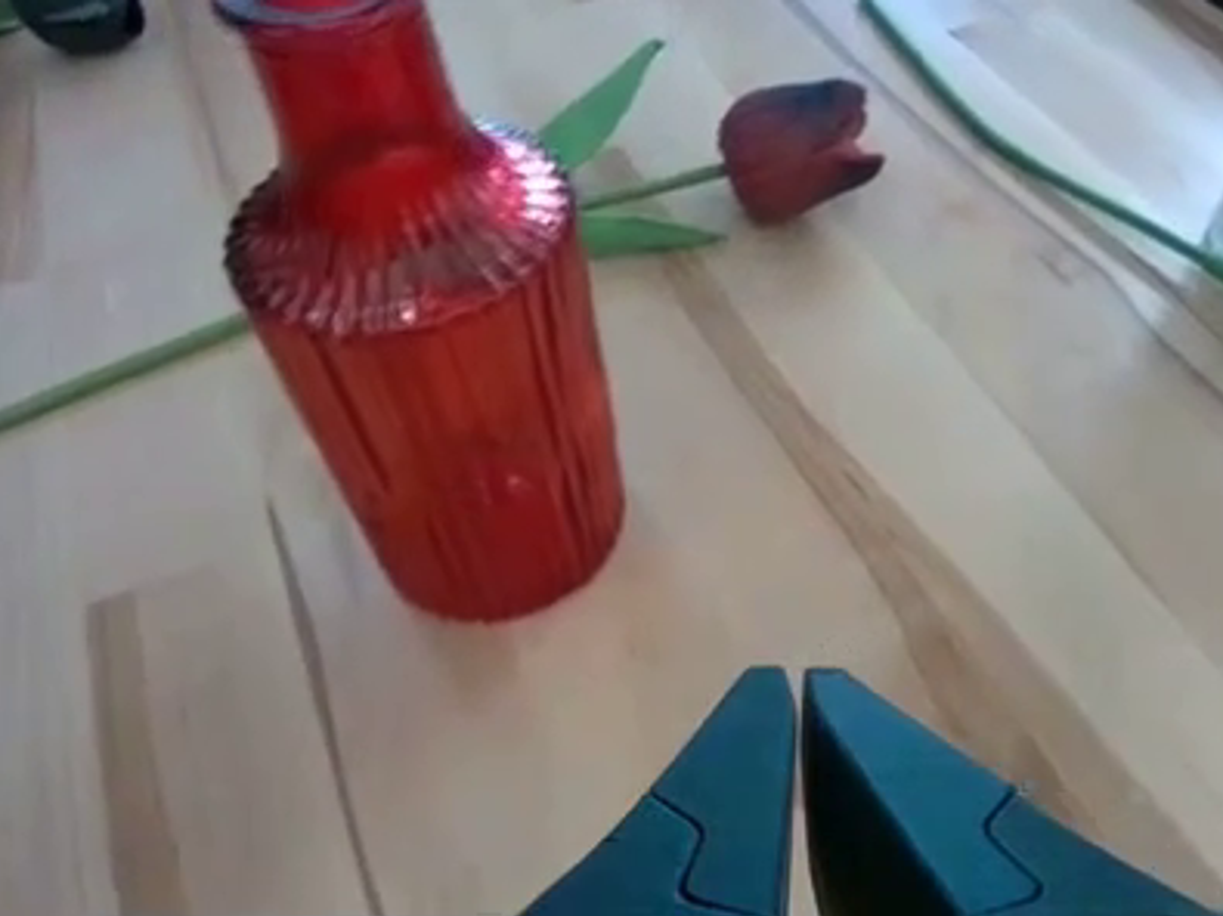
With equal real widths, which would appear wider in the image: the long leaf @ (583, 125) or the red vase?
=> the red vase
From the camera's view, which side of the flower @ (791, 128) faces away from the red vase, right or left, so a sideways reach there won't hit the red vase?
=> right
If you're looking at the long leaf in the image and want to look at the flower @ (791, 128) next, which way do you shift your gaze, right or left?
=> right
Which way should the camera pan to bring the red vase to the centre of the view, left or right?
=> left
